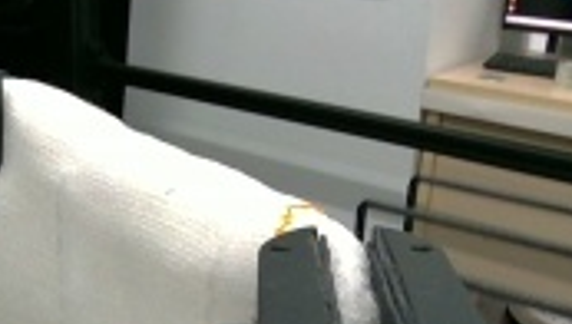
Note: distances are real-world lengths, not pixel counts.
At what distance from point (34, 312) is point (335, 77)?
144.8 centimetres

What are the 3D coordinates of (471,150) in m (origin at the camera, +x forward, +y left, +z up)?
(1.138, -0.290, 0.016)

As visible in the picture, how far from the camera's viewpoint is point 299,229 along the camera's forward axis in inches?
4.69

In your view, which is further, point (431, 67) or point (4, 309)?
point (431, 67)

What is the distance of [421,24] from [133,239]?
4.508 ft

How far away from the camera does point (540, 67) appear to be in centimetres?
156.3

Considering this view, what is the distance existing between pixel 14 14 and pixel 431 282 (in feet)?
5.502

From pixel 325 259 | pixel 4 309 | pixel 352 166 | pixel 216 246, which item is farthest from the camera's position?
pixel 352 166

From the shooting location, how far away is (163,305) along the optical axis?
0.149 m

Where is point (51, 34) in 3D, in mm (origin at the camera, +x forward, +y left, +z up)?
(1606, 513, 275)

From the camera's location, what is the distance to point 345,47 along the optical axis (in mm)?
1564

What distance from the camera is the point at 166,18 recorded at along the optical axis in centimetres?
181.9

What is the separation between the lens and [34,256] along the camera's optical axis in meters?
0.168

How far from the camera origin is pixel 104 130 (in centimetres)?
17.1

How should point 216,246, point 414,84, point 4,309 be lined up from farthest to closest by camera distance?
point 414,84 > point 4,309 > point 216,246

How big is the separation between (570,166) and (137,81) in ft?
2.889

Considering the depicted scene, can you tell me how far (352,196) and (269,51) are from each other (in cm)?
38.0

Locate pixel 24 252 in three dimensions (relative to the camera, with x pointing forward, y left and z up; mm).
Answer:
(169, 62, -22)

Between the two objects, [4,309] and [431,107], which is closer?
[4,309]

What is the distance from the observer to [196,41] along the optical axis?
178.1cm

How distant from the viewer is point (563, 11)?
5.627 feet

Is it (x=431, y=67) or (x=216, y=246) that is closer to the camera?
(x=216, y=246)

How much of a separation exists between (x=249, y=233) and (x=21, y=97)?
0.246 feet
